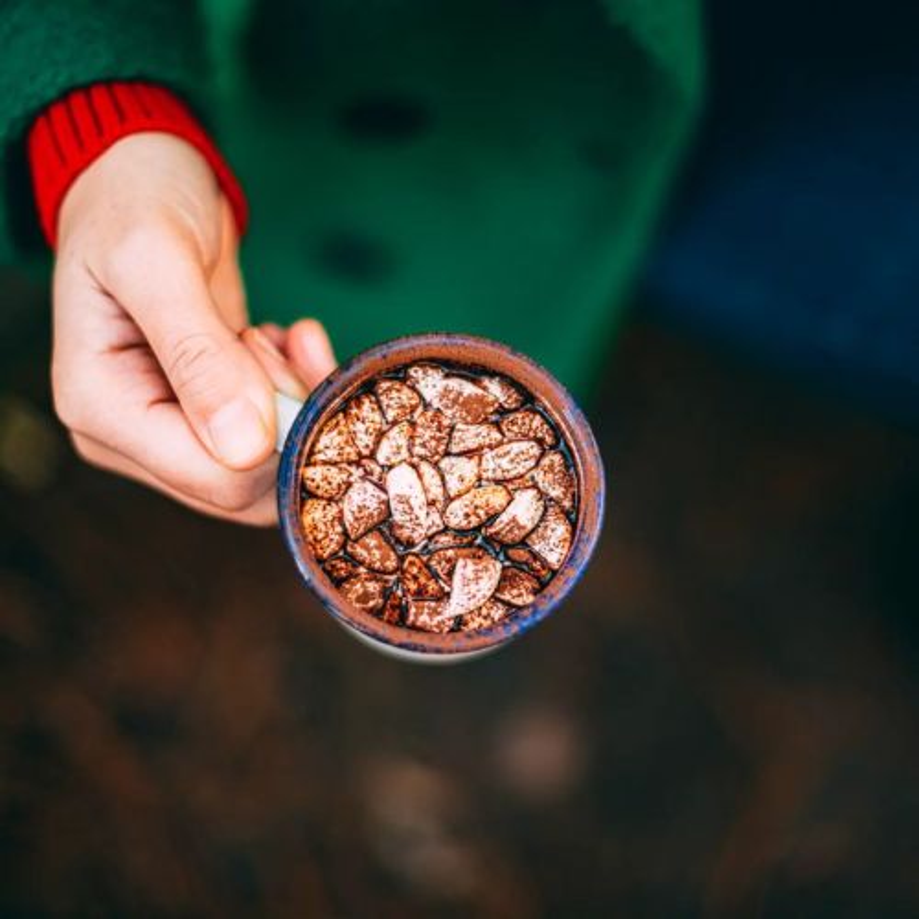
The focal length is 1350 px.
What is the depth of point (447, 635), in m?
0.38
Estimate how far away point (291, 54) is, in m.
0.53
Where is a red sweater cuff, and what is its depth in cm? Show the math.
Pixel: (103, 129)
Endpoints: (28, 146), (208, 136)
Size in the image = √((208 − 28)² + (146 − 136)²) = 180 px
Real size ≈ 5.9 cm
Distance = focal length × real size / size in the image = 1350 × 5.9 / 180 = 44.3 cm
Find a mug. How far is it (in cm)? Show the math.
Pixel: (475, 359)
Endpoints: (353, 359), (530, 627)
Size in the image = √((530 − 353)² + (627 − 359)²) = 321 px
Real size ≈ 9.3 cm
Distance = focal length × real size / size in the image = 1350 × 9.3 / 321 = 39.1 cm
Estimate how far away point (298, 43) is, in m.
0.53
